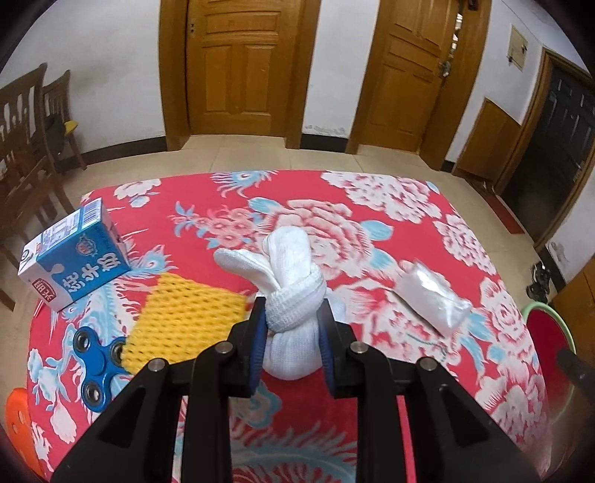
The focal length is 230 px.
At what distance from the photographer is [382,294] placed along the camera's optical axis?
18.7 centimetres

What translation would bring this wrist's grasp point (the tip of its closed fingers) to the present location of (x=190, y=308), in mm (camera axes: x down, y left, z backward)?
(9, 72, -13)

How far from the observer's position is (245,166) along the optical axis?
1.33 metres

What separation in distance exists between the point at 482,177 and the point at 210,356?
276.7 cm

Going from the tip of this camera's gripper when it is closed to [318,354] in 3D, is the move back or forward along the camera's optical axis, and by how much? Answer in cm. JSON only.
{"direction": "back", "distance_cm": 2.5}

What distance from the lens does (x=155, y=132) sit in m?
1.30

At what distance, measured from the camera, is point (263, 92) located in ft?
4.55

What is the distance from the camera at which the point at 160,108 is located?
116.4 centimetres

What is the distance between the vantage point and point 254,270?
112mm

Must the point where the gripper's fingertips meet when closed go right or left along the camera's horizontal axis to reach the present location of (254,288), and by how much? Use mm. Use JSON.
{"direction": "left", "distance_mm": 32}

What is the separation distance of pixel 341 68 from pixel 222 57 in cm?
83.3

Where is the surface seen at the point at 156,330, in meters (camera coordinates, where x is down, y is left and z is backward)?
(0.057, 0.093, -0.126)

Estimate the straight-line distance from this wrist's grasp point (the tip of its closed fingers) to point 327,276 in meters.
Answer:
0.07

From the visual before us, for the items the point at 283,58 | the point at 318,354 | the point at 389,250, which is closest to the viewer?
the point at 318,354

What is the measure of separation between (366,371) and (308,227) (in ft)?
0.59

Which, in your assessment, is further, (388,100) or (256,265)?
(388,100)

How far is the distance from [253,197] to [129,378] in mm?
221

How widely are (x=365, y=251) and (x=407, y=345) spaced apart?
0.10 m

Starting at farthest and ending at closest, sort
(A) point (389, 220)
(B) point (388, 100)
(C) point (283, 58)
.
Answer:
(B) point (388, 100), (C) point (283, 58), (A) point (389, 220)

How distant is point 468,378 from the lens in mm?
132

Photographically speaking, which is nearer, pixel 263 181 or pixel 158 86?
pixel 263 181

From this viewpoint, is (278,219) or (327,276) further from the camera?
(278,219)

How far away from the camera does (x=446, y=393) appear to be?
0.159 feet

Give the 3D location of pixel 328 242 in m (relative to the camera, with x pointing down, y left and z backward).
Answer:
(-0.003, -0.033, -0.221)

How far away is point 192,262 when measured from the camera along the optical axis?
188mm

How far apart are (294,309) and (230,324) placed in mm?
63

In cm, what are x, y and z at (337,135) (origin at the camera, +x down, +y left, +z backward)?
(-81.0, -31.4, -151.2)
